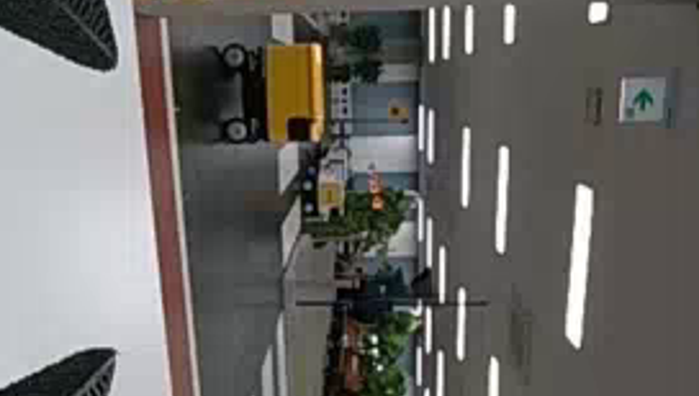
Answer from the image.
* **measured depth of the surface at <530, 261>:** 5.67m
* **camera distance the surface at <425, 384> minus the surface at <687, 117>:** 4.45m
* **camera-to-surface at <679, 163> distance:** 3.02m
